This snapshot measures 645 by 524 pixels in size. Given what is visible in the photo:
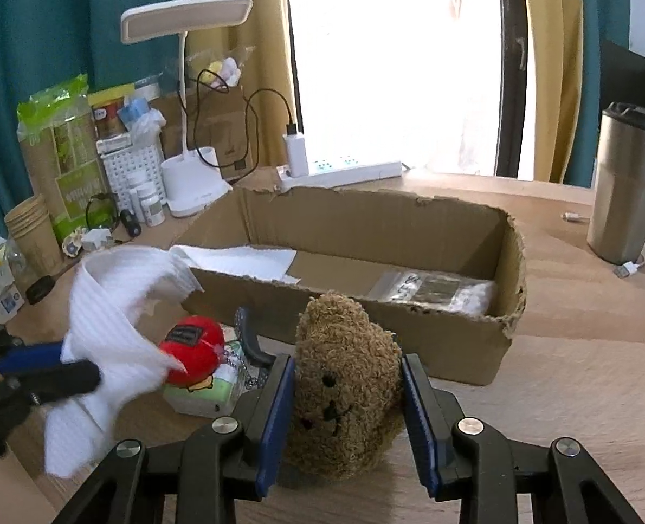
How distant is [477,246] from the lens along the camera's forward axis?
255mm

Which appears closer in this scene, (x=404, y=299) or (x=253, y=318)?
(x=404, y=299)

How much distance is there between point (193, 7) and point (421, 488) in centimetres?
46.2

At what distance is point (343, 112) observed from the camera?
1.878 m

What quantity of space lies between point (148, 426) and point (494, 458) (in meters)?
0.219

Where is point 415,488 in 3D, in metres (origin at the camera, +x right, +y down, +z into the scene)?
(0.047, 0.119, 0.142)

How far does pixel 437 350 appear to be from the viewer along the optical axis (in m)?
0.176

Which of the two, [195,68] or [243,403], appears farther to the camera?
[195,68]

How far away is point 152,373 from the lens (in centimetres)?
14.7

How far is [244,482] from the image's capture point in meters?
0.063

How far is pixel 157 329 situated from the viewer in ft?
0.893

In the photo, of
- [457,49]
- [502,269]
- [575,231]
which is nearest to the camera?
[502,269]

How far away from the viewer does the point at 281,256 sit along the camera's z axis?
32.3 centimetres

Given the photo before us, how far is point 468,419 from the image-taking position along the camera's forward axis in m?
0.076

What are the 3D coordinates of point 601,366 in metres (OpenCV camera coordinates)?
(0.202, 0.075, 0.171)

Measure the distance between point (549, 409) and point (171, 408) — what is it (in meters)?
0.254

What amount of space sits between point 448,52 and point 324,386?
176.5cm

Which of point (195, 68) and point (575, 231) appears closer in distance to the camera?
point (575, 231)

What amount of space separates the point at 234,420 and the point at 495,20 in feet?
4.689

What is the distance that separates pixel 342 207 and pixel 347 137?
1931 mm

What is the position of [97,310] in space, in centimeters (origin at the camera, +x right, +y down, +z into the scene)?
(-10.5, 2.1, 12.9)

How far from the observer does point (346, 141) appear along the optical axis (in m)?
2.102

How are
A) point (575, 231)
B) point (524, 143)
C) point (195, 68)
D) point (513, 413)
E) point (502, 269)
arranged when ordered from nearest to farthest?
point (513, 413)
point (502, 269)
point (575, 231)
point (195, 68)
point (524, 143)
